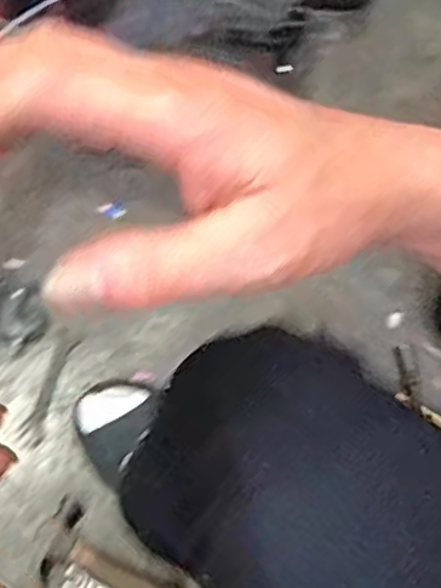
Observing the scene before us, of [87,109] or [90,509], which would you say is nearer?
[87,109]

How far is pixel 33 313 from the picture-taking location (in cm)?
88.5

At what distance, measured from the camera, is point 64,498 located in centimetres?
80.3

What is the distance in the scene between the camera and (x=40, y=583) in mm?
759

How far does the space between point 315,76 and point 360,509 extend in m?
0.72

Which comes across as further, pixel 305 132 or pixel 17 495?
pixel 17 495

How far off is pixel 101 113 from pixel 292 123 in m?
0.06

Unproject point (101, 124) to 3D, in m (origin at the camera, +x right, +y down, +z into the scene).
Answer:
(-0.033, -0.047, 0.209)

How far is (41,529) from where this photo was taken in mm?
795

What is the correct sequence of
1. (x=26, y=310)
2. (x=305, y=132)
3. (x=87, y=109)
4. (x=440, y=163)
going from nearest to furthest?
1. (x=87, y=109)
2. (x=305, y=132)
3. (x=440, y=163)
4. (x=26, y=310)

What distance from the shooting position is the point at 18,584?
75.8 cm

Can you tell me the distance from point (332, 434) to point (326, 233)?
11.36 inches

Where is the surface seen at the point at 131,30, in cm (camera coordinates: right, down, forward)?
(-12.8, -37.4, 108.0)

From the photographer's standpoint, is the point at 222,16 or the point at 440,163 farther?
the point at 222,16

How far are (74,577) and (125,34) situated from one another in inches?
28.77

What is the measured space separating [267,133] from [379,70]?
91.1cm

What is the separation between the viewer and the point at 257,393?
1.669ft

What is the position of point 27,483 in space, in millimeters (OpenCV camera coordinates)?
(-219, 214, 827)

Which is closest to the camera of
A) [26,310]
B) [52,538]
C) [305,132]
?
[305,132]

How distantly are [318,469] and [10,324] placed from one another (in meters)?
0.50

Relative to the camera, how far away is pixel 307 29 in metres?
1.05

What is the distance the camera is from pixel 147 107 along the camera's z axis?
210 mm

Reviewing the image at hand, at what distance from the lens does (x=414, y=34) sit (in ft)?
4.13
